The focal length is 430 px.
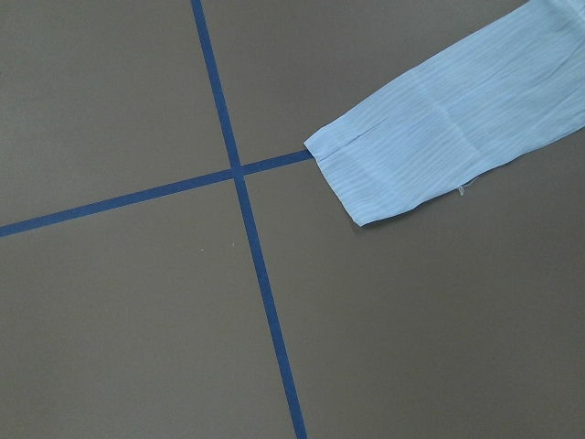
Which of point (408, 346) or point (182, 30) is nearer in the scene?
point (408, 346)

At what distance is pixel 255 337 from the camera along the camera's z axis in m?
0.400

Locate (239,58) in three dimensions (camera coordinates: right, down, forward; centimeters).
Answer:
(-5.4, -16.2, 42.3)

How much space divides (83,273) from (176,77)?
0.696ft

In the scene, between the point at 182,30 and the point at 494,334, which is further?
the point at 182,30

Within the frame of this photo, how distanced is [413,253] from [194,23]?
314mm

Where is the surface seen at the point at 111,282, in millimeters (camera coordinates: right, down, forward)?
(-174, 57, 407)

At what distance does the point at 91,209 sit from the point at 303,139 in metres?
0.216

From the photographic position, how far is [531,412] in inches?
15.31

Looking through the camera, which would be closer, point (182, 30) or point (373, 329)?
point (373, 329)

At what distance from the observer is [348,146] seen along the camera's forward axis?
0.411 metres

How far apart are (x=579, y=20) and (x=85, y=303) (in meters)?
0.556

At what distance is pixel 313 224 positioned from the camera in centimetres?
40.8

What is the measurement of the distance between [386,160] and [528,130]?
0.141m

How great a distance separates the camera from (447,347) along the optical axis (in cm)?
39.6

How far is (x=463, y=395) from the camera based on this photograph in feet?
1.288

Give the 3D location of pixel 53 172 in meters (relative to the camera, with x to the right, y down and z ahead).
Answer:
(-0.234, -0.049, 0.415)

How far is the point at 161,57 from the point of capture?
42.4 centimetres

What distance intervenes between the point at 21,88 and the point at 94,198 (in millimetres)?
136

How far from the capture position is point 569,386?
0.389 m

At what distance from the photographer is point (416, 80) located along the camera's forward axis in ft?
1.366
